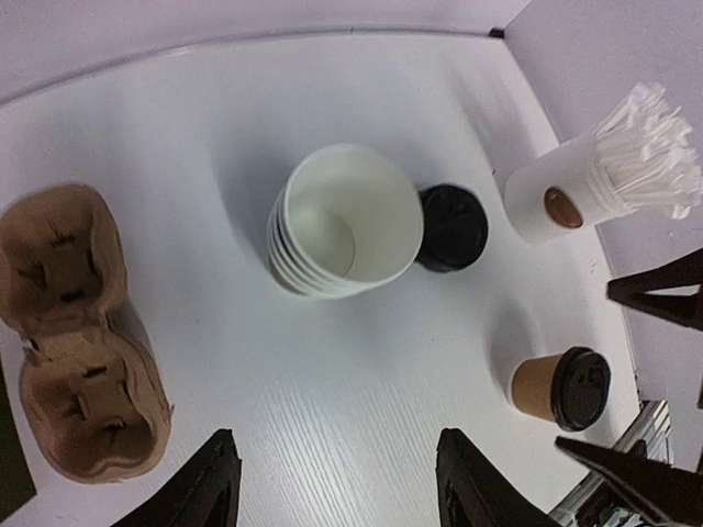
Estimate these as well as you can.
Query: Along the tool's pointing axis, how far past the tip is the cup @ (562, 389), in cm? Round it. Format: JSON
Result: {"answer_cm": 16}
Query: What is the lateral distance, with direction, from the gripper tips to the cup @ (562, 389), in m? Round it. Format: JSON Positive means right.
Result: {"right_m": 0.21}
